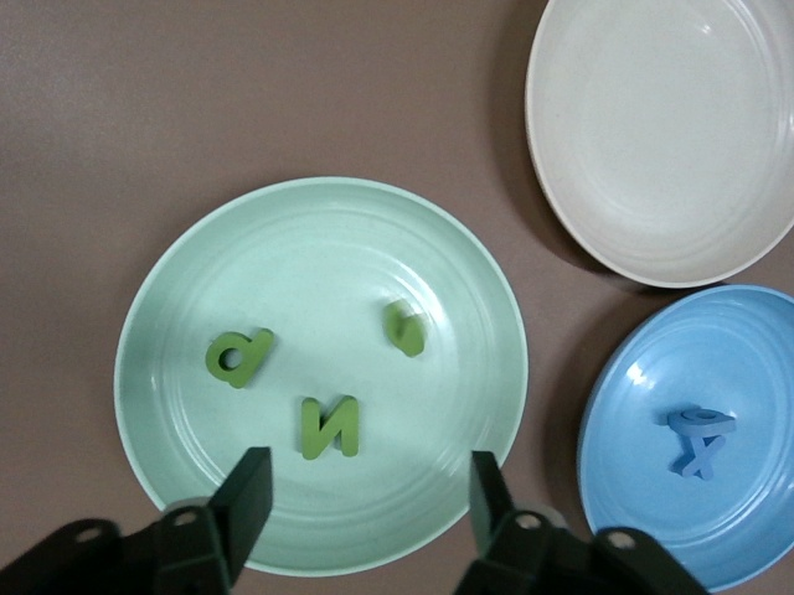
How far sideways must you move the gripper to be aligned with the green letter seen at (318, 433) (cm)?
left: 3.2 centimeters
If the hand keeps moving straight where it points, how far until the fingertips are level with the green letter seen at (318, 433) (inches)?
about 3.2 inches
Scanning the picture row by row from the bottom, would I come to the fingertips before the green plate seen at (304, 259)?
yes
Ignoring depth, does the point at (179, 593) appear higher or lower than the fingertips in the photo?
lower
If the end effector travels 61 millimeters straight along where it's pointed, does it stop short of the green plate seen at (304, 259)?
yes
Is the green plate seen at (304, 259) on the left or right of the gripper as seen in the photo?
left
